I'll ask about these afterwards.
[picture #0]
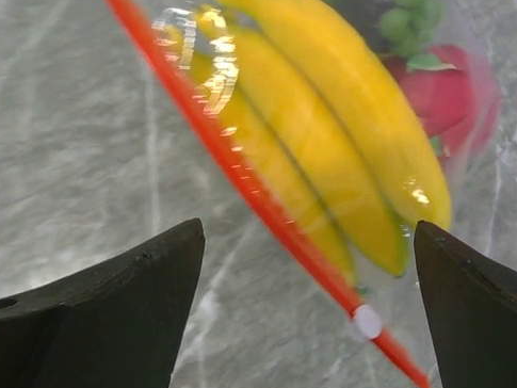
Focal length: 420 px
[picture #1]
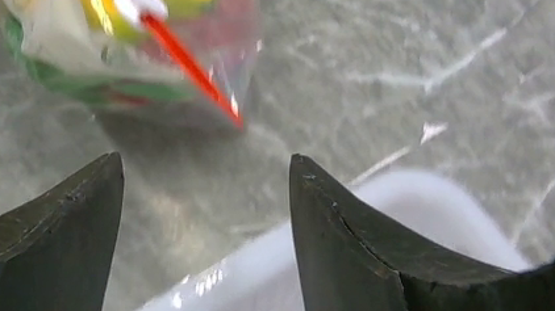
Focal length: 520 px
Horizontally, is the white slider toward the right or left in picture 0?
right
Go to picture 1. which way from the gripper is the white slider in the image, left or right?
left
